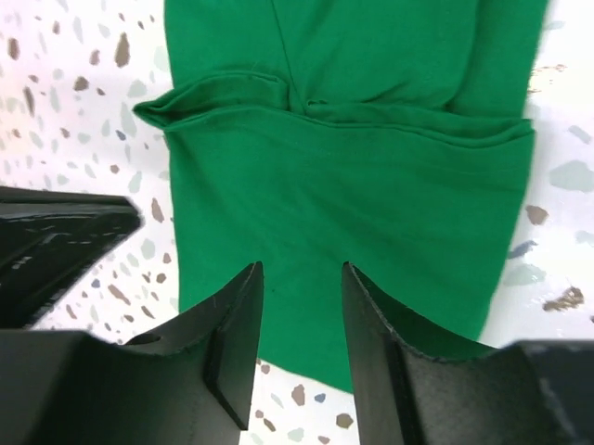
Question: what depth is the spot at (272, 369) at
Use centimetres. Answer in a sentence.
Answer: The spot at (272, 369) sits 29.3 centimeters from the camera.

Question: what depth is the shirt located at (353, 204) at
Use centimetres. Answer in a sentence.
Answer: The shirt located at (353, 204) sits 22.3 centimeters from the camera.

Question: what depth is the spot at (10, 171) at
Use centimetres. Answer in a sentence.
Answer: The spot at (10, 171) sits 38.1 centimeters from the camera.

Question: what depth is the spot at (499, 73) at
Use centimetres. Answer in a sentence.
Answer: The spot at (499, 73) sits 17.1 centimeters from the camera.

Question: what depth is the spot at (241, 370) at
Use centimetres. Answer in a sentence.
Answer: The spot at (241, 370) sits 9.7 centimeters from the camera.

